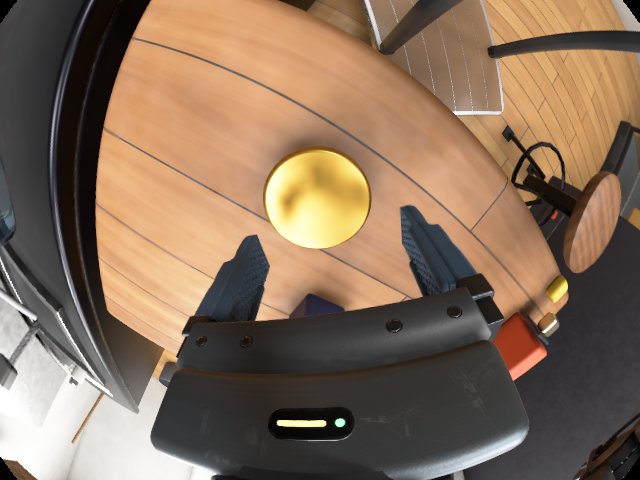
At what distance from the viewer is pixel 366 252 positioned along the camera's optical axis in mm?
262

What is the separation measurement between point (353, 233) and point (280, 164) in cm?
8.5

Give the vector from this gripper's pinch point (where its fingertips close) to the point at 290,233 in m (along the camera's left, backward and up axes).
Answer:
(0.033, -0.050, 0.005)

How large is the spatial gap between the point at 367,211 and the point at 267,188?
0.085m

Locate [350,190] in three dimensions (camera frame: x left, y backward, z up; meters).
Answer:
(-0.024, -0.182, 0.040)

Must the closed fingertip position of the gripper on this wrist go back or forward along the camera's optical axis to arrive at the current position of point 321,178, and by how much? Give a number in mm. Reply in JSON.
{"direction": "forward", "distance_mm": 25}

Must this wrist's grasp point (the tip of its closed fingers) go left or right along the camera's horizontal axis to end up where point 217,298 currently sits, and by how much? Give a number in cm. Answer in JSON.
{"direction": "left", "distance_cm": 5.5}

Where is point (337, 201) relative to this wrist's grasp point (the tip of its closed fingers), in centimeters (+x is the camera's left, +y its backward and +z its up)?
(-0.7, -3.4, 3.0)

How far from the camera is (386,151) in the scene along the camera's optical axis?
0.204 meters

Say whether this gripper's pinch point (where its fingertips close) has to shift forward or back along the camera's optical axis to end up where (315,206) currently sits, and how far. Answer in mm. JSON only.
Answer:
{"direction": "forward", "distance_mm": 37}

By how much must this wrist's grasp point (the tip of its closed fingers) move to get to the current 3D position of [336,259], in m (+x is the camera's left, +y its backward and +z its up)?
(-0.012, -0.115, -0.024)

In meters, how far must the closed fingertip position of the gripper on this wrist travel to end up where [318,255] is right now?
0.114

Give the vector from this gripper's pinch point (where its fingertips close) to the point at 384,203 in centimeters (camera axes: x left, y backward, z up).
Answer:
(-5.9, -7.8, 3.7)

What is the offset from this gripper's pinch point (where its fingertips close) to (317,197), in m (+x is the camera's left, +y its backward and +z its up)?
(0.009, -0.033, 0.033)

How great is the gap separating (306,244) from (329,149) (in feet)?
0.282

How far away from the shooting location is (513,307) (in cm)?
31.9

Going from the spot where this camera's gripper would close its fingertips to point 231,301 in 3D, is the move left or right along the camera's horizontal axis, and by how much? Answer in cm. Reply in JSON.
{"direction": "left", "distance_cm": 4.8}

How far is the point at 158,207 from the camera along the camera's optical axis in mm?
238

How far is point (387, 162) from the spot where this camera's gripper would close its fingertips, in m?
0.109

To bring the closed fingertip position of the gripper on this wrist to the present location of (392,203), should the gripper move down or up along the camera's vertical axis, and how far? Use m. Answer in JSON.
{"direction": "up", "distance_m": 0.037}
